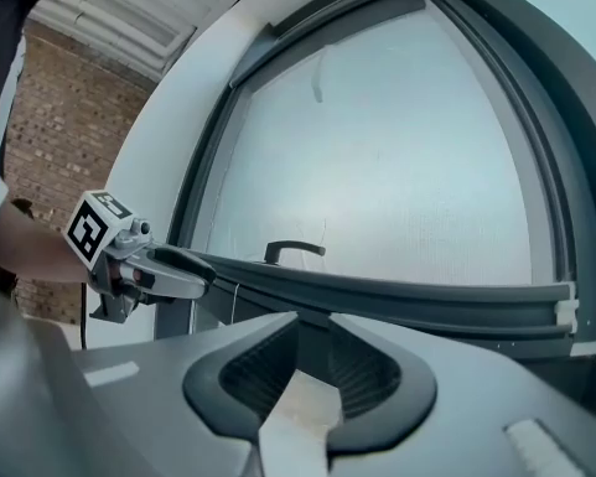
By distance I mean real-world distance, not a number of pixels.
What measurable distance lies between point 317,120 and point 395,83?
191mm

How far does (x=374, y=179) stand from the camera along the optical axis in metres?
0.272

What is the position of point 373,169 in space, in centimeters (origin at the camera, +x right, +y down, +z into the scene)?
(12.3, -11.2, 27.6)

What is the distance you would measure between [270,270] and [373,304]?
0.509 ft

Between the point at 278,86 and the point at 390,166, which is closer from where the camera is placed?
the point at 390,166

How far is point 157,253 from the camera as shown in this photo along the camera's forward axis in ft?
0.744

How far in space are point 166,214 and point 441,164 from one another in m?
0.748

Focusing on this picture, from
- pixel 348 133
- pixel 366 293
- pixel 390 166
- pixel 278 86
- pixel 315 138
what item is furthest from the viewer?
pixel 278 86

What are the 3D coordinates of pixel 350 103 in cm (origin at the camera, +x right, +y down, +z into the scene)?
(10.9, -29.0, 33.2)

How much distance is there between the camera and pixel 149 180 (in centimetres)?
51.7

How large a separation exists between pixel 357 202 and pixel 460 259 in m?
0.169

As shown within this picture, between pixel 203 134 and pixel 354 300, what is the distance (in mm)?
755

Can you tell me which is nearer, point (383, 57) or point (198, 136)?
point (383, 57)

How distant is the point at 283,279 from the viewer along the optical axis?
0.256 metres

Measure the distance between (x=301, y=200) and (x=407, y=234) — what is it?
206 millimetres

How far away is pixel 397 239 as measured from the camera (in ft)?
0.773

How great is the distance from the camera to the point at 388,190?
0.255 m

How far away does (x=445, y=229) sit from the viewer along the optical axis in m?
0.197

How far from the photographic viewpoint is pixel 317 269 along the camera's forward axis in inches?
12.00

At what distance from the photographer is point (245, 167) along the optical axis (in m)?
0.543

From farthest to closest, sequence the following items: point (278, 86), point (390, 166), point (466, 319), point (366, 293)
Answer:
point (278, 86), point (390, 166), point (366, 293), point (466, 319)

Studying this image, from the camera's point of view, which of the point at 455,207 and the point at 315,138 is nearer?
the point at 455,207

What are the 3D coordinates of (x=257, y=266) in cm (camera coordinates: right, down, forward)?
(-6.5, 4.6, 29.6)
